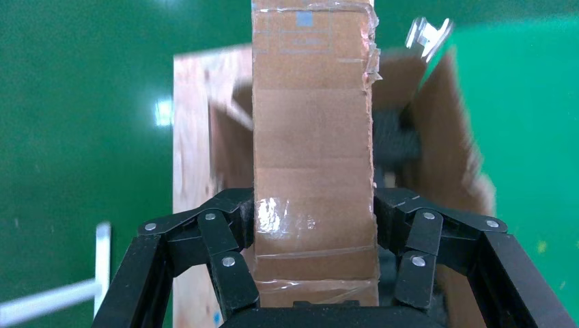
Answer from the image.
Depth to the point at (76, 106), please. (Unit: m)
The point at (76, 106) sits about 0.621 metres away.

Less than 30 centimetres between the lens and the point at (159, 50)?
no

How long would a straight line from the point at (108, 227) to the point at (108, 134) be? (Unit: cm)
The distance is about 19.0 centimetres.

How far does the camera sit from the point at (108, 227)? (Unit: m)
Somewhere near 0.601 metres.

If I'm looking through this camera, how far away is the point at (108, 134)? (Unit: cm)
Approximately 60.7 centimetres.

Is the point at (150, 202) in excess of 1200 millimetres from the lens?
no

